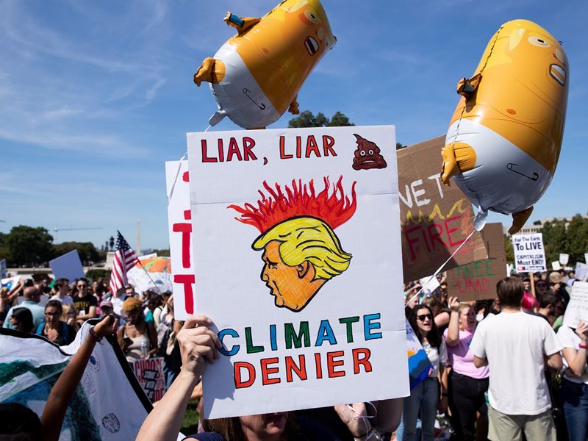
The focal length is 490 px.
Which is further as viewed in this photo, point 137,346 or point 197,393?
point 137,346

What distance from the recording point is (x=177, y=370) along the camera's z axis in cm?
621

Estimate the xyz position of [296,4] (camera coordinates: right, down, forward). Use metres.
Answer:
(0.02, -1.34, 3.02)

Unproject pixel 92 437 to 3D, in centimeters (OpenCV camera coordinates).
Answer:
(-89, 96, 218)

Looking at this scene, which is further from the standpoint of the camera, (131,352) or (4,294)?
(4,294)

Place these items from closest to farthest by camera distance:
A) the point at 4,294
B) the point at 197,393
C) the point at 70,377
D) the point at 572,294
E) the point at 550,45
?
1. the point at 70,377
2. the point at 550,45
3. the point at 197,393
4. the point at 572,294
5. the point at 4,294

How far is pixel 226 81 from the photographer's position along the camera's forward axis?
9.75 ft

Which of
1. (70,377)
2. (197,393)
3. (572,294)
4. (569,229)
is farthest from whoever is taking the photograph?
(569,229)

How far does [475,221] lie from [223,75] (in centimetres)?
173

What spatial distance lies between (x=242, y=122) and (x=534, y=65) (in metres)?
1.69

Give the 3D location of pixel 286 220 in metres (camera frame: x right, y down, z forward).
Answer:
(-0.03, 0.00, 1.78)

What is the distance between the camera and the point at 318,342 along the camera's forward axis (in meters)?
1.75

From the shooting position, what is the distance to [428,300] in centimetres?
632

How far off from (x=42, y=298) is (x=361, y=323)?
11.2 m

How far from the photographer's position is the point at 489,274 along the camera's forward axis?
215 inches

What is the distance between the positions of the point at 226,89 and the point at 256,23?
0.47 m

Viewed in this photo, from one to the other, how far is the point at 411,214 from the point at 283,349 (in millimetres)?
1839

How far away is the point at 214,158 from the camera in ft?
5.74

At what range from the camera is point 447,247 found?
10.3 ft

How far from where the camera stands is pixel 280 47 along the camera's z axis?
2.98m

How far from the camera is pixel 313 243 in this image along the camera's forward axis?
178 centimetres

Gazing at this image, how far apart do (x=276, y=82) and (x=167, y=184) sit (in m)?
0.91

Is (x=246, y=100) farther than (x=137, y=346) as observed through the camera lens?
No
